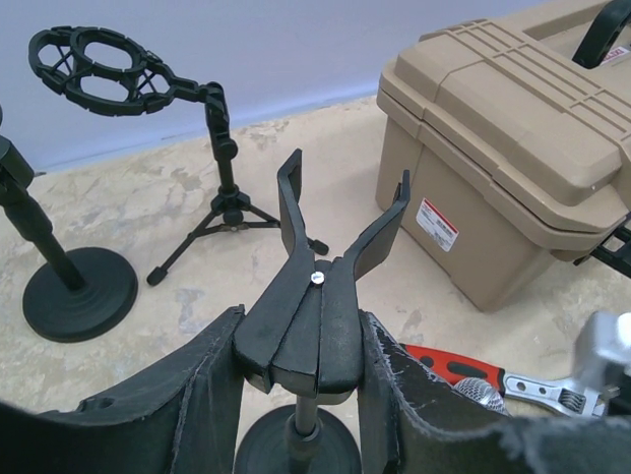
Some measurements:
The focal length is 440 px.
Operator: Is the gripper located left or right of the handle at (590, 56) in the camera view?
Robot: left
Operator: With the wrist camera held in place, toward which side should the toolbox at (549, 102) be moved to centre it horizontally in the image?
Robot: left
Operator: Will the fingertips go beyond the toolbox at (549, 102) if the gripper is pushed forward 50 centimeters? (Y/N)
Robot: Y
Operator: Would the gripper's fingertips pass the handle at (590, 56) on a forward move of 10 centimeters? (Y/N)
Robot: N
